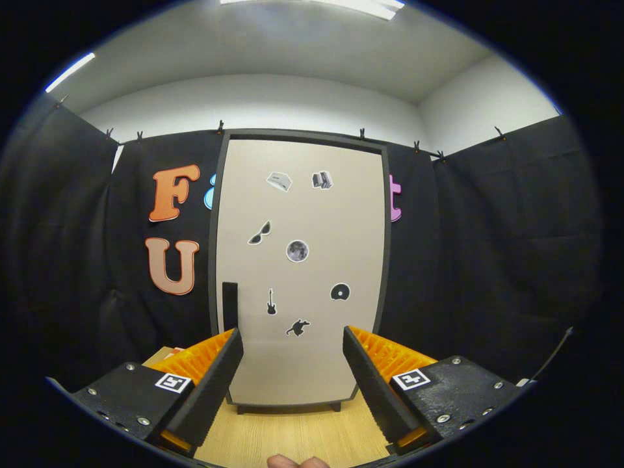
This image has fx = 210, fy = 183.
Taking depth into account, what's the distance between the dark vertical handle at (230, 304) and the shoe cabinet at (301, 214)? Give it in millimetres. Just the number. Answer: 254
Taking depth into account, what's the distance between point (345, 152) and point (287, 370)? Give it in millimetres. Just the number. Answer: 610
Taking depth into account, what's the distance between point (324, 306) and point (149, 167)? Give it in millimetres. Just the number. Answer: 1184
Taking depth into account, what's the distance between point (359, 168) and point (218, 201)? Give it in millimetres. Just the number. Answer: 319
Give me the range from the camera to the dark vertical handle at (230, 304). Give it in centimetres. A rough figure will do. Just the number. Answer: 38
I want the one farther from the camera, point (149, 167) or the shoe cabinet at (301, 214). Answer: point (149, 167)
